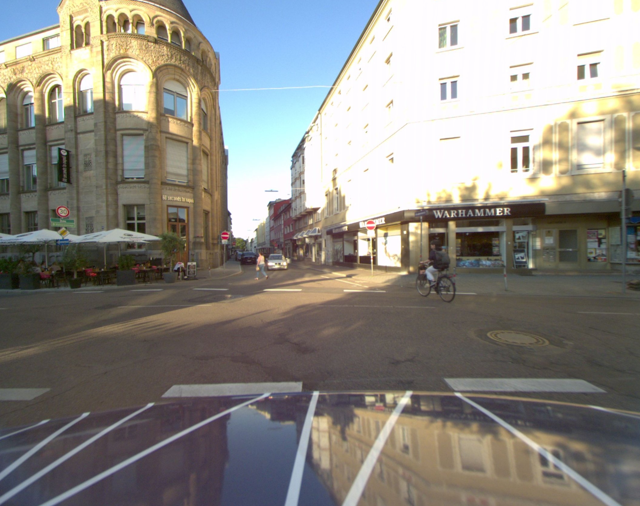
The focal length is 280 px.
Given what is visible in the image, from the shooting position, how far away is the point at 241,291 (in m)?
11.0

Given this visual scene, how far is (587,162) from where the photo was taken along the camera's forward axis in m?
13.7

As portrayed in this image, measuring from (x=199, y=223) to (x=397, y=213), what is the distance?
16364 mm

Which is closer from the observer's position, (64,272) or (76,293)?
(76,293)

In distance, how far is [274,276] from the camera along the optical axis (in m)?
18.2

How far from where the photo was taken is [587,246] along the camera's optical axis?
1429cm

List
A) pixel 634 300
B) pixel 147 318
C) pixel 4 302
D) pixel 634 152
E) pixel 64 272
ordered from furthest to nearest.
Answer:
pixel 64 272, pixel 634 152, pixel 4 302, pixel 634 300, pixel 147 318

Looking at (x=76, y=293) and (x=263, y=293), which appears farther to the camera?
(x=76, y=293)

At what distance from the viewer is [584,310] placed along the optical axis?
721 cm

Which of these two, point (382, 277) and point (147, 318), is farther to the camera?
point (382, 277)

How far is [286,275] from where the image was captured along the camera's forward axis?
758 inches

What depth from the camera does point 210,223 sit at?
2624 cm

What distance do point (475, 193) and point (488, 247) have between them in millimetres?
5205

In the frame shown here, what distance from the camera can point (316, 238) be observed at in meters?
36.1

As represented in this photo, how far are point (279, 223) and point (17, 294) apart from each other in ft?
173

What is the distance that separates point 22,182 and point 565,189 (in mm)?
39791

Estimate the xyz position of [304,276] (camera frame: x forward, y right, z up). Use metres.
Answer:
(18.30, -1.06, -1.54)

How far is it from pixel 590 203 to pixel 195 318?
17966 mm

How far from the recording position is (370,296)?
9453mm

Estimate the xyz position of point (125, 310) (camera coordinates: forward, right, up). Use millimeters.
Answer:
(8146, -5848, -1715)

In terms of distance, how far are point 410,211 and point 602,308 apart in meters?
9.25

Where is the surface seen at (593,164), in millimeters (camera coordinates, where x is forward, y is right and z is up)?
(13664, 13340, 4339)

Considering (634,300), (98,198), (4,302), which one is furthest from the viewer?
(98,198)
